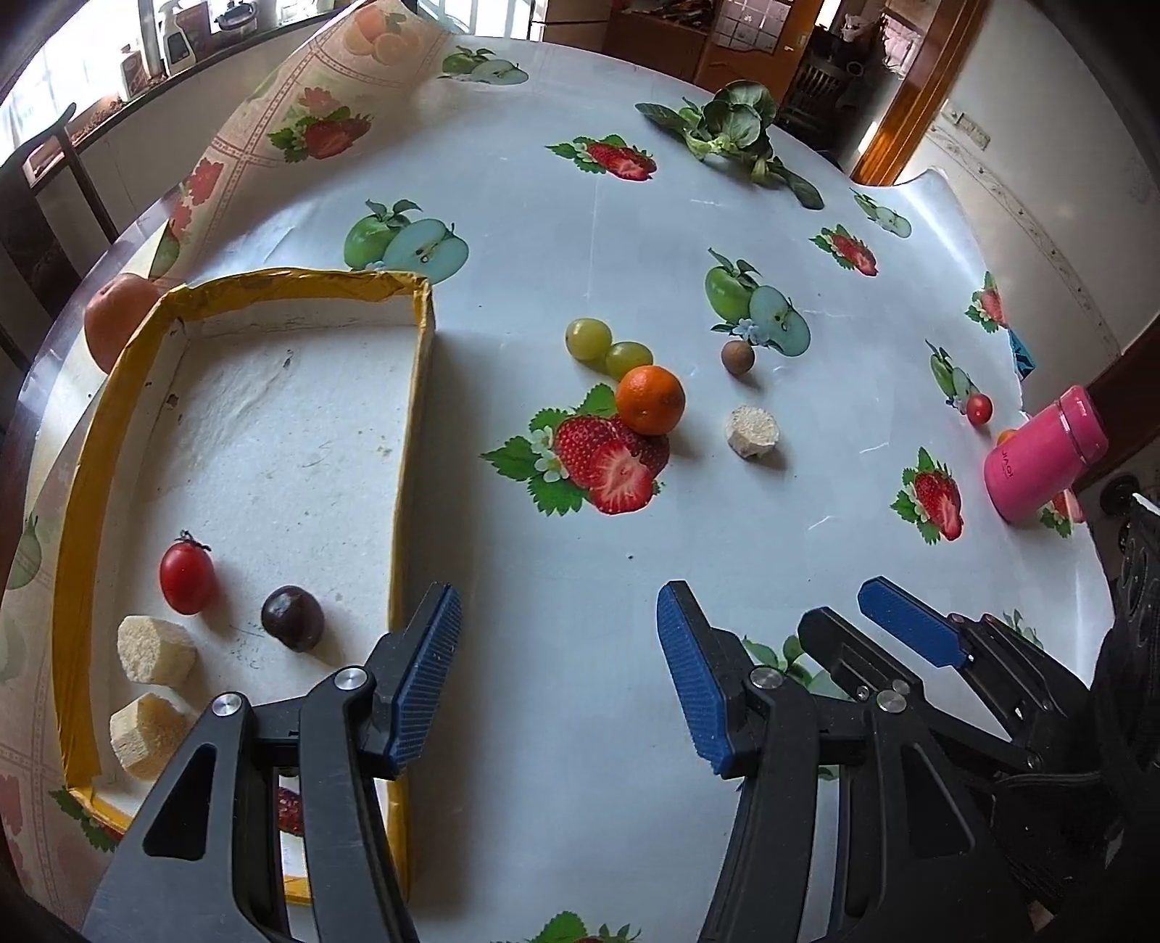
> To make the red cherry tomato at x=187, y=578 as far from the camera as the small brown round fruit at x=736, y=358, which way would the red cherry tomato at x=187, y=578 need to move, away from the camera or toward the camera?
away from the camera
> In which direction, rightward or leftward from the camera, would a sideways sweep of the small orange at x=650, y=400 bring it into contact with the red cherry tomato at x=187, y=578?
leftward
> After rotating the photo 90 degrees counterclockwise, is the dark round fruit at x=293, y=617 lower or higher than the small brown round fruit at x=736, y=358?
lower
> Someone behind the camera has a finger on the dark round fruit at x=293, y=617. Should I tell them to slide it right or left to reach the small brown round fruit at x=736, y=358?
right
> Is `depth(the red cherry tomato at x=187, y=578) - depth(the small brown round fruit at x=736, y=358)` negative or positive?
negative
